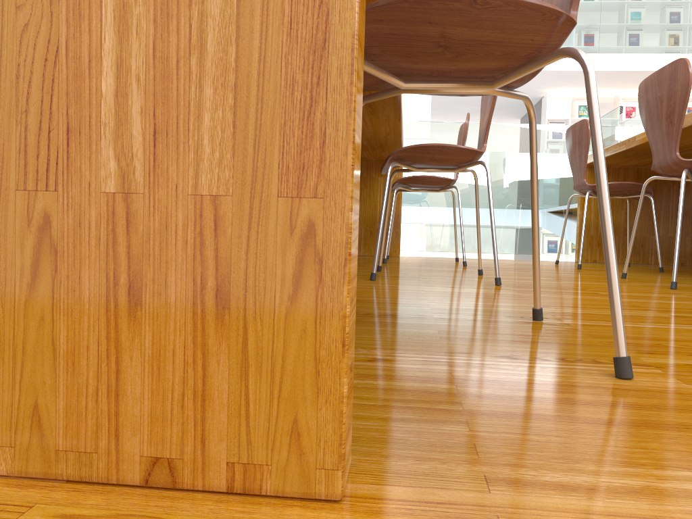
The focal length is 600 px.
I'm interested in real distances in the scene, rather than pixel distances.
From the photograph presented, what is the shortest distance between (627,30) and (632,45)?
8.4 inches

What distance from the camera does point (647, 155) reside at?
295 centimetres

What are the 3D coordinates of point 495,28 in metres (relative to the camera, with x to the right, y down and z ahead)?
(0.17, -0.26, 0.67)

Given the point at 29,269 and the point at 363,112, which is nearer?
the point at 29,269

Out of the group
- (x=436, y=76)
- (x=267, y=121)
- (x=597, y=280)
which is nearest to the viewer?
(x=267, y=121)

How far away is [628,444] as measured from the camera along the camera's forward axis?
42 cm

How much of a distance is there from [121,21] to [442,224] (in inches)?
130

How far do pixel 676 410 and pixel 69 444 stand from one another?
0.47 m

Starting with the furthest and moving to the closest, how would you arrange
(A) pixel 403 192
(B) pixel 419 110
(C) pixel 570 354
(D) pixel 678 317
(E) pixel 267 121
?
(B) pixel 419 110
(A) pixel 403 192
(D) pixel 678 317
(C) pixel 570 354
(E) pixel 267 121

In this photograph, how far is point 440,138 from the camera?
353cm

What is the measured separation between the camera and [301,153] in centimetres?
31

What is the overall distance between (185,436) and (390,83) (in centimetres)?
60

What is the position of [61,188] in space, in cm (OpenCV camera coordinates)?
(-15, -4, 32)

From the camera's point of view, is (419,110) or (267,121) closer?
(267,121)

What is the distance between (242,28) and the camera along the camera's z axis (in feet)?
1.02

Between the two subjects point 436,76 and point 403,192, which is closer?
point 436,76

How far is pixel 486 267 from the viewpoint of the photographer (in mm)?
2665

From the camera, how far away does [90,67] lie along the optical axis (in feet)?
1.05

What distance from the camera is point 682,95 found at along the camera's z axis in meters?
1.80

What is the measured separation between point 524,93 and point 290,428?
753 mm

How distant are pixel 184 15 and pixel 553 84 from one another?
921 centimetres

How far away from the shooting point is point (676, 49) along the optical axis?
25.7ft

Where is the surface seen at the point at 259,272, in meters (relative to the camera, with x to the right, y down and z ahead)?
(-0.05, 0.01, 0.32)
